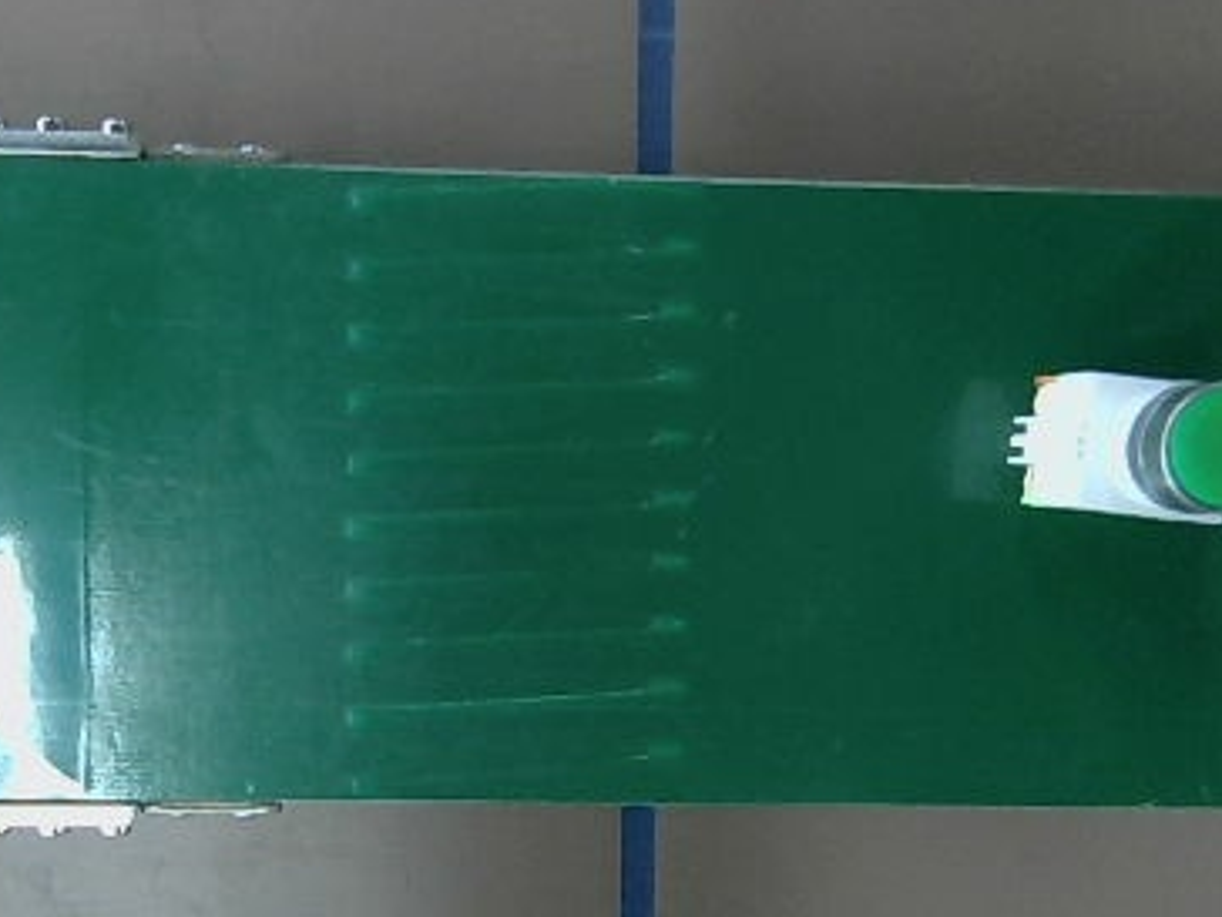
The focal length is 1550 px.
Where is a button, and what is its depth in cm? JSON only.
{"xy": [1159, 445], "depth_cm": 33.2}
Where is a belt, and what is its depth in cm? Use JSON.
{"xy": [370, 465], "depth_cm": 36.6}
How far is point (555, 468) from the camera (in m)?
0.369
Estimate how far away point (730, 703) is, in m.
0.376
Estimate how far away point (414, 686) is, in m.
0.371
